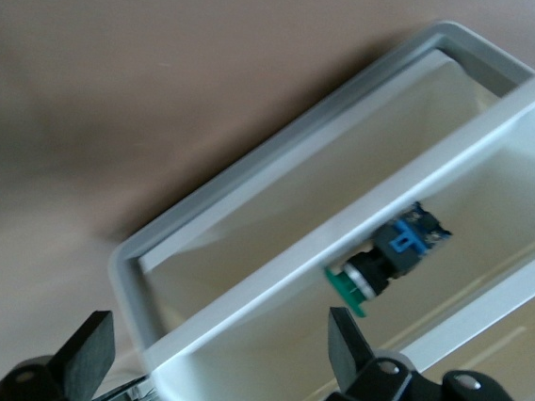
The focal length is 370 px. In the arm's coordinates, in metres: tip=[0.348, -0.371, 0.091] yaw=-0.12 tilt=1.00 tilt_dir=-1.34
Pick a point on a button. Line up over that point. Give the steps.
Button: at (384, 260)
Where the gripper would land: (147, 162)
Error right in the picture ≈ 0.104 m
Error up in the picture ≈ -0.044 m
Picture right, in the arm's axes = (cos(yaw), sin(yaw)) = (cos(-0.12), sin(-0.12)) = (0.993, -0.120)
Picture up, in the arm's axes = (-sin(yaw), cos(yaw)) = (0.120, 0.993)
Move = error right × picture right + error up × picture up = 0.104 × (0.993, -0.120) + (-0.044) × (0.120, 0.993) = (0.098, -0.056) m
Target = tip + move = (0.348, -0.371) + (0.098, -0.056) = (0.446, -0.427) m
Length of the move = √(0.098² + (-0.056)²) = 0.113 m
Lined up before moving (within 0.02 m)? 0.113 ≥ 0.02, so no
